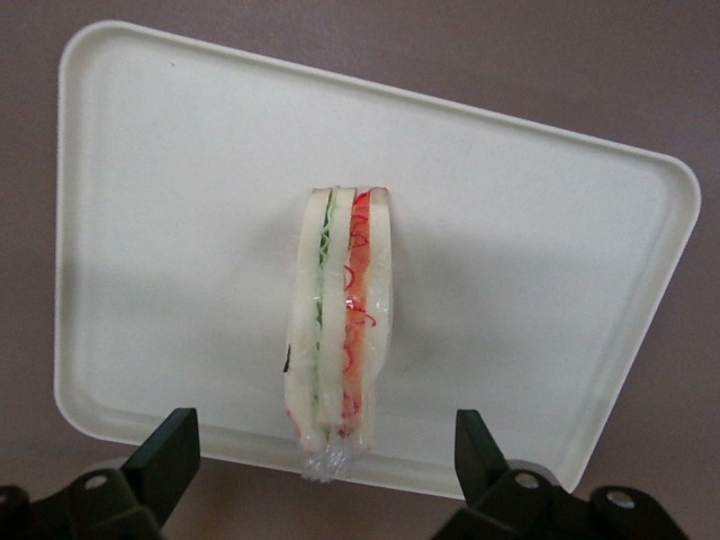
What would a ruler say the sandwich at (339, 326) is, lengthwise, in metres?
0.148 metres
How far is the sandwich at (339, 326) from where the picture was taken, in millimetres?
218 millimetres
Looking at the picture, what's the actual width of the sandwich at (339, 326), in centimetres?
5.1 centimetres
